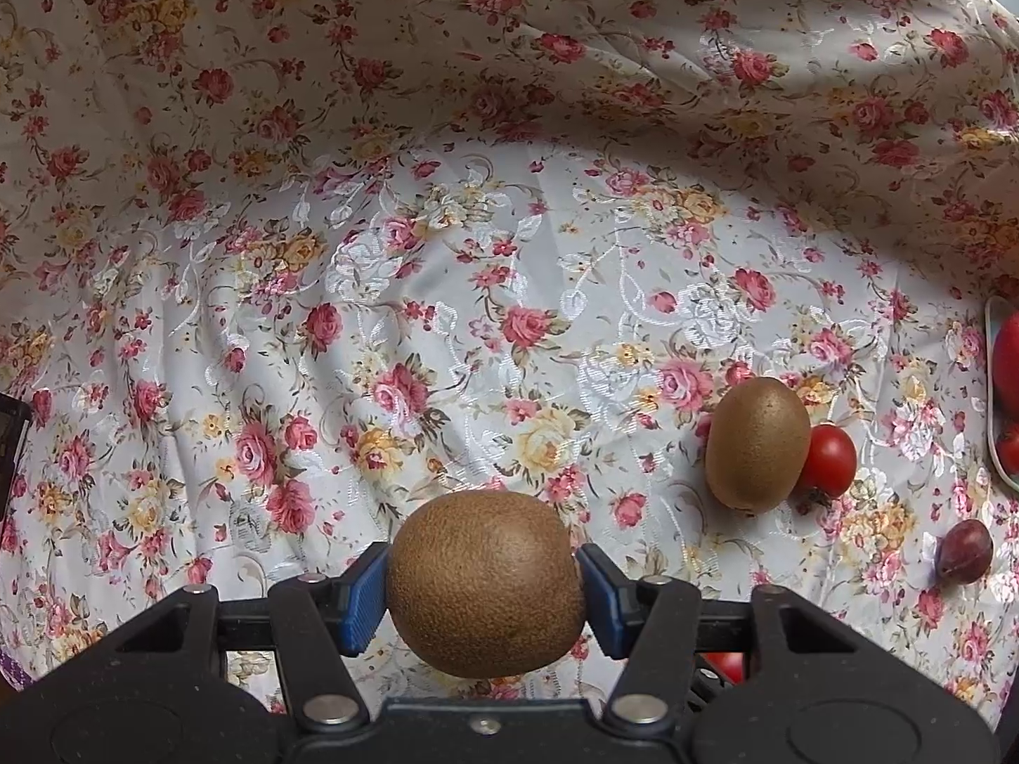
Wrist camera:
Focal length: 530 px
<question>Is the cloth at (413, 312) or is the kiwi at (487, 583) the farther one from the camera?
Options: the cloth | the kiwi</question>
<answer>the cloth</answer>
<question>Any idea how wide the kiwi at (487, 583) is?
Options: 3.0 in | 1.9 in</question>
<answer>1.9 in</answer>
